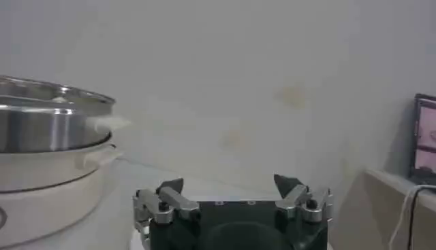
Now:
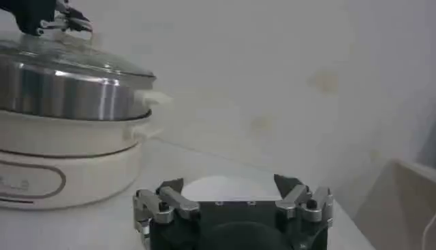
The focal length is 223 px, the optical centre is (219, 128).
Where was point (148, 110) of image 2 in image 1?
[108, 134]
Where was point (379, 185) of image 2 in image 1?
[351, 195]
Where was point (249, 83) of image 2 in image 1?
[218, 101]
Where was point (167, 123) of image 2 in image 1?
[139, 144]
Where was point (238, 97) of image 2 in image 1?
[208, 115]
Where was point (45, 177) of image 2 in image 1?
out of view
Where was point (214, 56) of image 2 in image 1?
[182, 76]
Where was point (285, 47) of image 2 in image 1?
[250, 65]
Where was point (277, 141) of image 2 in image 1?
[249, 157]
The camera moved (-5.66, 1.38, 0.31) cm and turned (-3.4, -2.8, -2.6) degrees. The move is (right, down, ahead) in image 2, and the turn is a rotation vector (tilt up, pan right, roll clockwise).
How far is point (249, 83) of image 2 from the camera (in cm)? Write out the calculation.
Same point in image 1: (218, 101)
Lens distortion: small
Without the rotation = (218, 101) rotated by (3.4, 2.8, 2.6) degrees = (230, 88)
Shift in x = 230 - 249 = -19 px
Pixels from centre = 230 - 219 = 11 px
Depth = (focal length * move right - pixels from centre * move ahead) / shift = (223 * (-5.66) - 11 * 0.31) / (-19) = (-1262.18 - 3.41) / (-19) = -1265.59 / (-19) = 66.6 cm
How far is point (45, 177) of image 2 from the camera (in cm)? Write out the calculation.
Same point in image 1: out of view, so can't triangulate
Depth: about 30.4 cm
